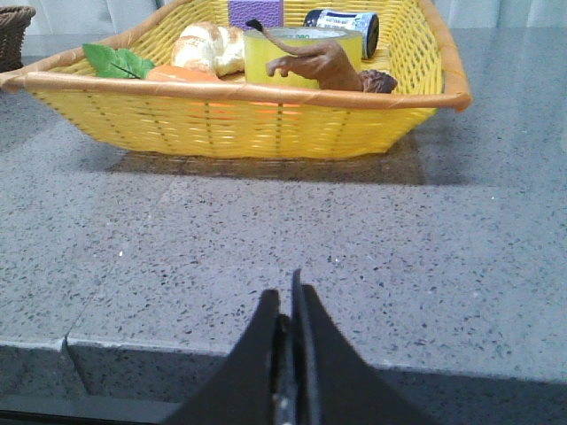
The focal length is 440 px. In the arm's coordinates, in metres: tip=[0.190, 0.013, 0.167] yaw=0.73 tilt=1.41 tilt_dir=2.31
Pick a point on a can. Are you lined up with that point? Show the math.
Can: at (340, 21)
Where the gripper would land if lowered straight down: below the picture
Error right in the picture ≈ 0.062 m
Error up in the picture ≈ 0.433 m
Picture right, in the arm's axes = (cos(yaw), sin(yaw)) = (cos(0.73), sin(0.73)) = (0.745, 0.667)
Picture up, in the arm's axes = (-sin(yaw), cos(yaw)) = (-0.667, 0.745)
Move = error right × picture right + error up × picture up = 0.062 × (0.745, 0.667) + 0.433 × (-0.667, 0.745) = (-0.243, 0.364) m
Target = tip + move = (0.190, 0.013) + (-0.243, 0.364) = (-0.053, 0.377) m
Length of the move = √((-0.243)² + 0.364²) = 0.438 m
Lined up (within 0.02 m)? 0.438 ≥ 0.02, so no
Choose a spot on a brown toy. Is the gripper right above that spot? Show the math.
Brown toy: at (323, 64)
Where the gripper would land if lowered straight down: below the picture
Error right in the picture ≈ 0.027 m
Error up in the picture ≈ 0.233 m
Picture right, in the arm's axes = (cos(yaw), sin(yaw)) = (cos(0.73), sin(0.73)) = (0.745, 0.667)
Picture up, in the arm's axes = (-sin(yaw), cos(yaw)) = (-0.667, 0.745)
Move = error right × picture right + error up × picture up = 0.027 × (0.745, 0.667) + 0.233 × (-0.667, 0.745) = (-0.135, 0.192) m
Target = tip + move = (0.190, 0.013) + (-0.135, 0.192) = (0.055, 0.205) m
Length of the move = √((-0.135)² + 0.192²) = 0.235 m
Lined up (within 0.02 m)? 0.235 ≥ 0.02, so no
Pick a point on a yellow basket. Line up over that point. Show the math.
Yellow basket: at (238, 124)
Where the gripper would land if lowered straight down: below the picture
Error right in the picture ≈ -0.031 m
Error up in the picture ≈ 0.182 m
Picture right, in the arm's axes = (cos(yaw), sin(yaw)) = (cos(0.73), sin(0.73)) = (0.745, 0.667)
Picture up, in the arm's axes = (-sin(yaw), cos(yaw)) = (-0.667, 0.745)
Move = error right × picture right + error up × picture up = -0.031 × (0.745, 0.667) + 0.182 × (-0.667, 0.745) = (-0.144, 0.115) m
Target = tip + move = (0.190, 0.013) + (-0.144, 0.115) = (0.046, 0.128) m
Length of the move = √((-0.144)² + 0.115²) = 0.184 m
Lined up to begin with (within 0.02 m)? 0.184 ≥ 0.02, so no
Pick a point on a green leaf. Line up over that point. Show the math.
Green leaf: at (115, 59)
Where the gripper would land if lowered straight down: below the picture
Error right in the picture ≈ -0.144 m
Error up in the picture ≈ 0.298 m
Picture right, in the arm's axes = (cos(yaw), sin(yaw)) = (cos(0.73), sin(0.73)) = (0.745, 0.667)
Picture up, in the arm's axes = (-sin(yaw), cos(yaw)) = (-0.667, 0.745)
Move = error right × picture right + error up × picture up = -0.144 × (0.745, 0.667) + 0.298 × (-0.667, 0.745) = (-0.306, 0.126) m
Target = tip + move = (0.190, 0.013) + (-0.306, 0.126) = (-0.116, 0.139) m
Length of the move = √((-0.306)² + 0.126²) = 0.331 m
Lined up to begin with (within 0.02 m)? 0.331 ≥ 0.02, so no
